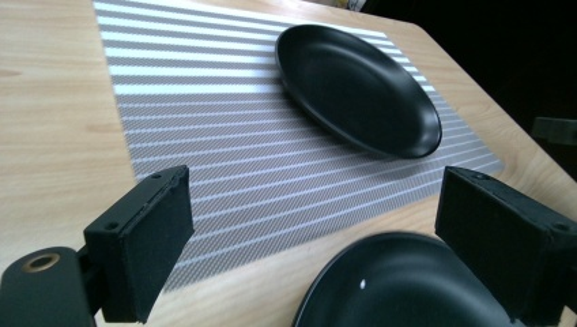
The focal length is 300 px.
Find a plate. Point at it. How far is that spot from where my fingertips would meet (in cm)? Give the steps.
Where the fingertips would meet: pixel (313, 183), depth ≈ 11.4 cm
Plate: pixel (357, 91), depth ≈ 35.1 cm
Forward = object depth - fingertip depth = 35.1 - 11.4 = 23.7 cm
Right of the fingertips ≈ 7.2 cm
Down from the fingertips ≈ -9.3 cm
Straight-line distance = sqrt(forward^2 + right^2 + down^2) = sqrt(23.7^2 + 7.2^2 + (-9.3)^2) = 26.5 cm
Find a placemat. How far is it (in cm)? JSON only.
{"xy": [285, 185], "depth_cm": 23.6}
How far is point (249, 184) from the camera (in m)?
0.223
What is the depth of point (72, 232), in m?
0.160
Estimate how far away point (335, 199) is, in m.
0.249
